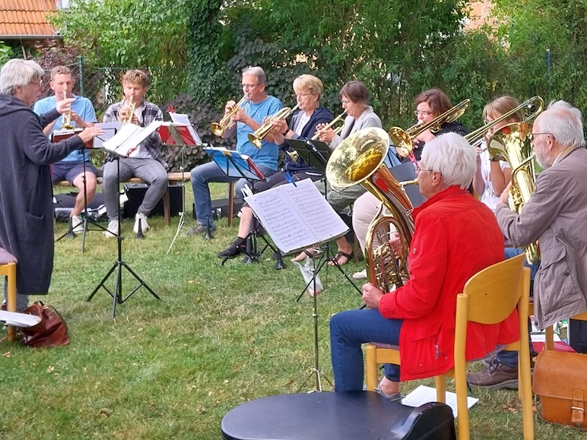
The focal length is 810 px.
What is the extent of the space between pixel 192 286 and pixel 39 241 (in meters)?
1.45

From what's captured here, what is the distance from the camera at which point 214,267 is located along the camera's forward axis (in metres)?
6.78

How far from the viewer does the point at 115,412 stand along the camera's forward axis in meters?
3.99

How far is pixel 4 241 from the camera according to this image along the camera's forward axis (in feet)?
16.6

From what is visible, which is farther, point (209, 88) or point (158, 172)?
point (209, 88)

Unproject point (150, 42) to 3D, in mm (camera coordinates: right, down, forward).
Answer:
(-2190, -2721, 12431)

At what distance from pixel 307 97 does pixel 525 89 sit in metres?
7.92

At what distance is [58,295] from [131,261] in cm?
106

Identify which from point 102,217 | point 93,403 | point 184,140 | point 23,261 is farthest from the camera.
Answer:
point 102,217

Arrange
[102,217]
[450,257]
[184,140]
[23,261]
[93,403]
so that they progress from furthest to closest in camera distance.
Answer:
[102,217]
[184,140]
[23,261]
[93,403]
[450,257]

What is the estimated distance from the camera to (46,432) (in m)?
3.78

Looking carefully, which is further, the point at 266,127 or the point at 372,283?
the point at 266,127

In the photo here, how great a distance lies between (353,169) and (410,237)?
388 mm

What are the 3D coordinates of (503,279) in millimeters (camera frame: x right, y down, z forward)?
(802, 226, 3105)

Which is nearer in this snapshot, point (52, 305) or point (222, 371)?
point (222, 371)

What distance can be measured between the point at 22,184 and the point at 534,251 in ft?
10.0

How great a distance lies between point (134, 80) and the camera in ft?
26.5

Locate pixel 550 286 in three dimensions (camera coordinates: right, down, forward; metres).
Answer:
(1.19, 0.31, 3.79)

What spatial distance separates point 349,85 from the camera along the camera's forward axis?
6.56 meters

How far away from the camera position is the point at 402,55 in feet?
40.8

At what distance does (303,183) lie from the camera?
4.05 meters

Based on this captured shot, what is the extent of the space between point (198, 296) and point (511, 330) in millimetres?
3022

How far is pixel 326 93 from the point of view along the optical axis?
11.9m
